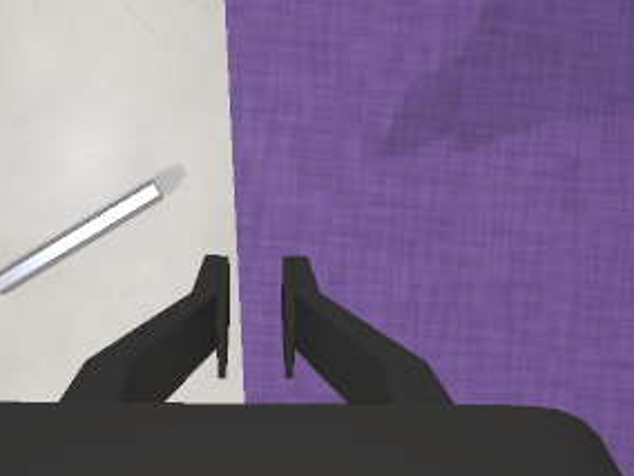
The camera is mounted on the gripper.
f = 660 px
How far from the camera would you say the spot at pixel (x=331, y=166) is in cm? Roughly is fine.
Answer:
22 cm
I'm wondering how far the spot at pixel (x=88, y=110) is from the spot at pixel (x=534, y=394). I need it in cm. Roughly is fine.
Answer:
17 cm
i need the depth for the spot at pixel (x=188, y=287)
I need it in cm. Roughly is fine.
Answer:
21 cm
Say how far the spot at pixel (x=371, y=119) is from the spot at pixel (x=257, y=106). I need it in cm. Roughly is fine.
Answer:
4 cm
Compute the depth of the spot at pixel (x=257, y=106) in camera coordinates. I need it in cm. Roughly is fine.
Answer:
21 cm
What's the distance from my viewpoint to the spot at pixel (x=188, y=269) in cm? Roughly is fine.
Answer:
21 cm
